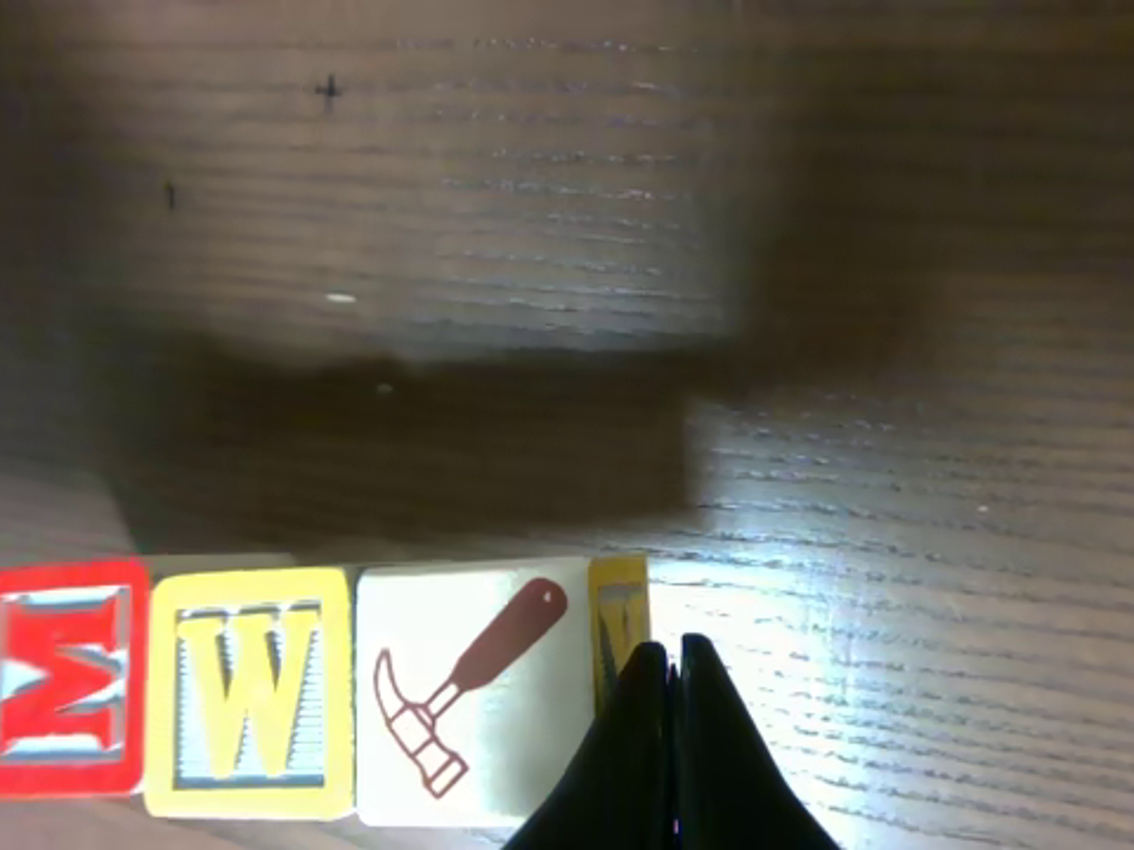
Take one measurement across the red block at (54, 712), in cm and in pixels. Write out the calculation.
Physical span ≈ 2.7 cm
Edge pixels: (52, 794), (59, 565)
Span in the image = √((59 − 52)² + (794 − 565)²) = 229 px
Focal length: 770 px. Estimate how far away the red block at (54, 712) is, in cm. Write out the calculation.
Depth = focal length × physical span / span in the image = 770 × 2.7 / 229 = 9.1 cm
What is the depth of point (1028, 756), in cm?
13.3
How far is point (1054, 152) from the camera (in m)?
0.11
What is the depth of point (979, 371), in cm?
12.1
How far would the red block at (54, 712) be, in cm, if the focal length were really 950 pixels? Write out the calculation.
Depth = focal length × physical span / span in the image = 950 × 2.7 / 229 = 11.2 cm
